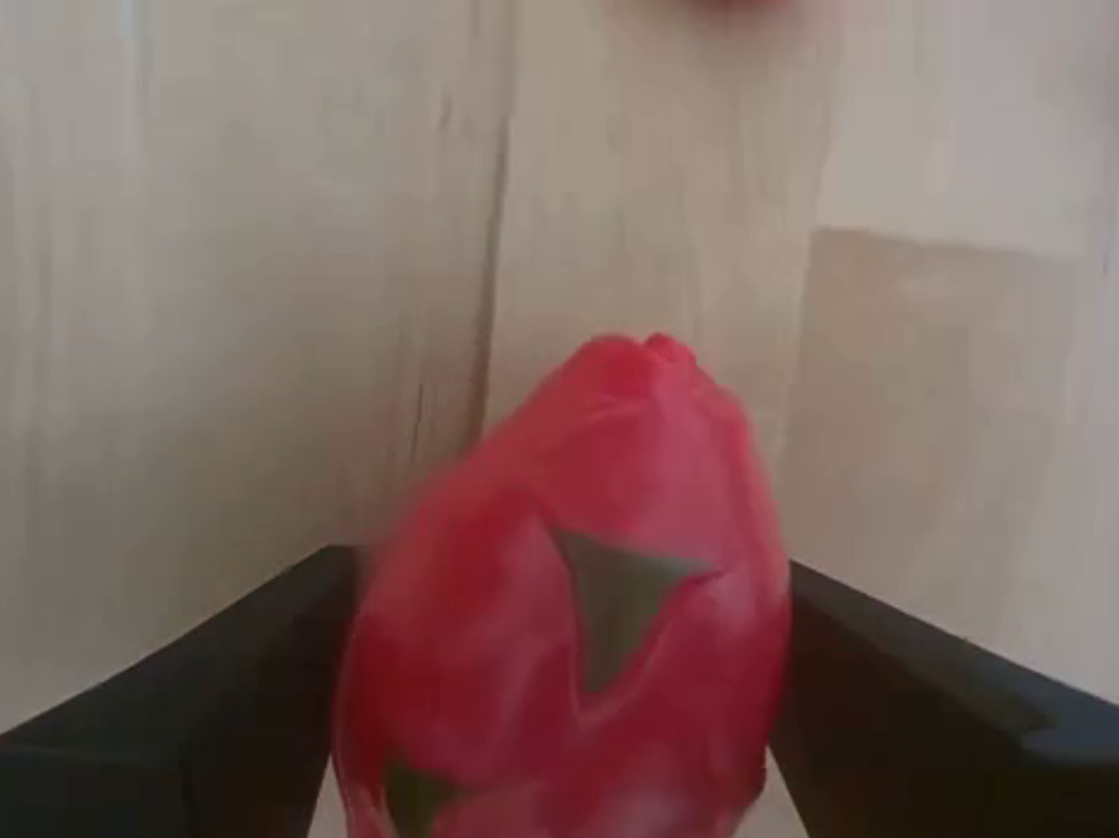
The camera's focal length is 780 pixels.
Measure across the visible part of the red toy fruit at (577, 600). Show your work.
True span: about 4.5 cm
Edge pixels: (363, 600), (786, 600)
Apparent span = 786 - 363 = 423 px
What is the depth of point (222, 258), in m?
0.105
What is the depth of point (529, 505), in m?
0.078
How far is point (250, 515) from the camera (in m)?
0.111
